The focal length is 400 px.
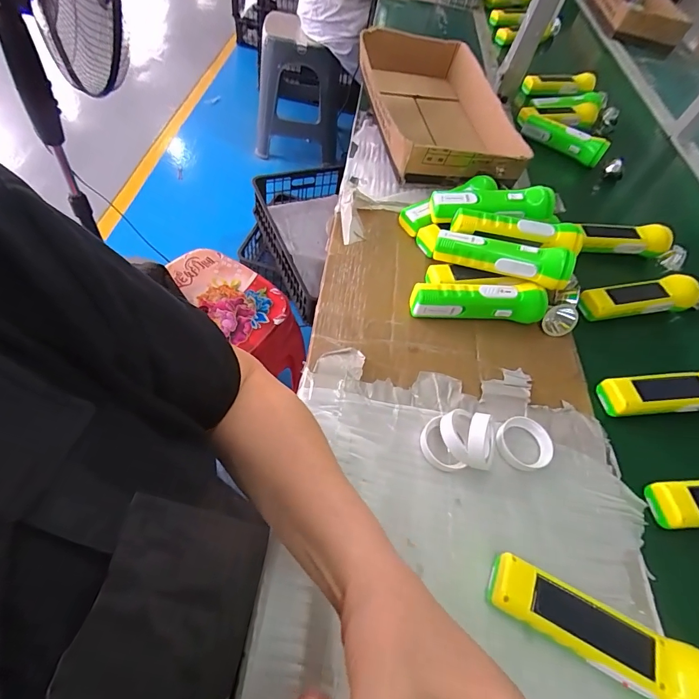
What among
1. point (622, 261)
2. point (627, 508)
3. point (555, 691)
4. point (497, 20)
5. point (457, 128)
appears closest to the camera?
point (555, 691)

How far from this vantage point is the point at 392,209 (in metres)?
0.580

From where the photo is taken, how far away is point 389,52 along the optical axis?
27.61 inches

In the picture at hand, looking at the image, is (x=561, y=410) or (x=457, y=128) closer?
(x=561, y=410)

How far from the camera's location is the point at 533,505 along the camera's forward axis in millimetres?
392

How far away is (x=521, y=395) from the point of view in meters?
0.446

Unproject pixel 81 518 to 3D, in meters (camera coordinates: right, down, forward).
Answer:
(-0.108, 0.067, 0.158)

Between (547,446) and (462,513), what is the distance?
0.372 feet

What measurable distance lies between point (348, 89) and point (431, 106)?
99.0cm

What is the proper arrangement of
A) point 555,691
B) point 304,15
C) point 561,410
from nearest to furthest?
point 555,691 → point 561,410 → point 304,15

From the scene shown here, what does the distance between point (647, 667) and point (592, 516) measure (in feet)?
0.368

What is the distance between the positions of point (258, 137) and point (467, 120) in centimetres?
105.2

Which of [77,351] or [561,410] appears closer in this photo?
[77,351]

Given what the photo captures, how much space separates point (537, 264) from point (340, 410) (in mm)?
279

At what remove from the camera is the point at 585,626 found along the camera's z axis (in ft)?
1.029

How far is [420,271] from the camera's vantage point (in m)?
0.523

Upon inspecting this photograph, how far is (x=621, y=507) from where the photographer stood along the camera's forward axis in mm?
391

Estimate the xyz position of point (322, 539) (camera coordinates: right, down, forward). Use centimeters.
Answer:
(-1.6, 11.0, 23.7)

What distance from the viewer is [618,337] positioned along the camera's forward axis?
0.620 meters

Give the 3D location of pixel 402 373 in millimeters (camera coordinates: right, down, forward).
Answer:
(59, 25, 448)

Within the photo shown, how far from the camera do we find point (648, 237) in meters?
0.552

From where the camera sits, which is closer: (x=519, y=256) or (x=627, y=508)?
(x=627, y=508)

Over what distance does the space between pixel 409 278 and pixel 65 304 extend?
0.415 m
